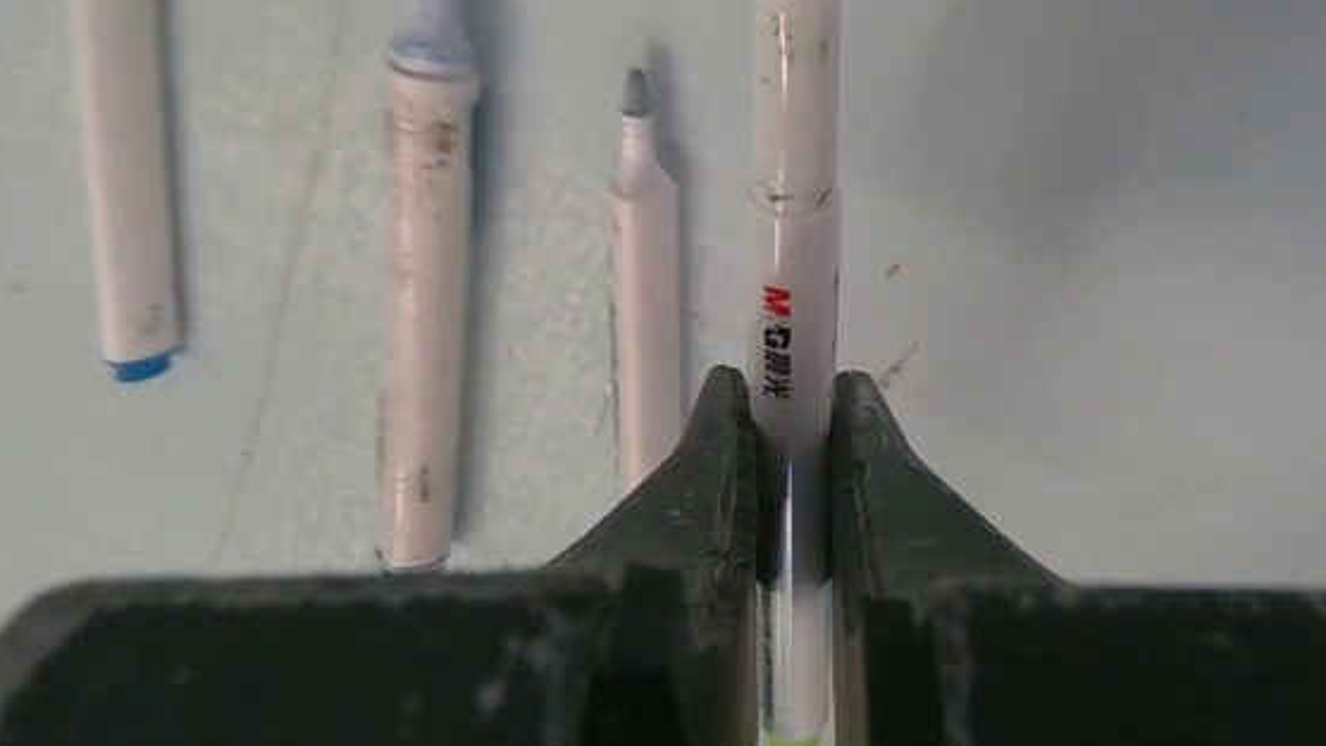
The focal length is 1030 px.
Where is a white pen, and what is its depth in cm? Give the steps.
Pixel: (432, 79)
Endpoints: (392, 235), (468, 237)
Size in the image = √((468 - 392)² + (237 - 235)²) = 76 px
Actual size ≈ 1.3 cm
Distance from the camera = focal length × actual size / size in the image = 1030 × 1.3 / 76 = 17.6 cm
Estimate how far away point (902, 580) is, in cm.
7.6
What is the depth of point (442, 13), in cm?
16.4
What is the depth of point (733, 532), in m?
0.09
